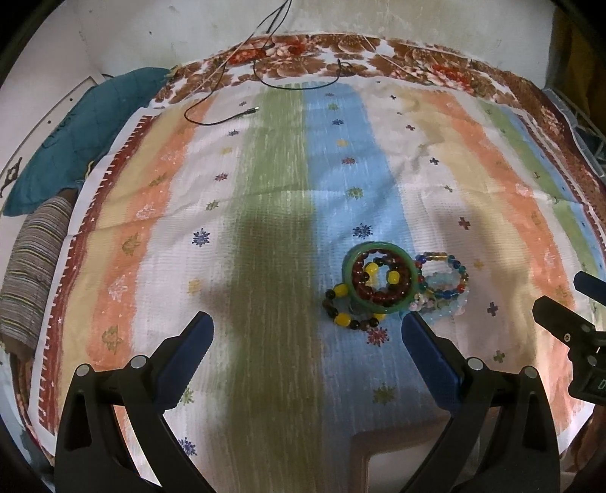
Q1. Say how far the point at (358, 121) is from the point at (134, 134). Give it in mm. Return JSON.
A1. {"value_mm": 572}

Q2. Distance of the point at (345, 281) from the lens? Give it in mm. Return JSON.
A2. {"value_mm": 225}

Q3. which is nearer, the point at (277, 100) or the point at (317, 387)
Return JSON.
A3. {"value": "point at (317, 387)"}

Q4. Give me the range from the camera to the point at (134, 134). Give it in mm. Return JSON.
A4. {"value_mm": 443}

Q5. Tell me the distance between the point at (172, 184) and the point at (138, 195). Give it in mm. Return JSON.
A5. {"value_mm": 75}

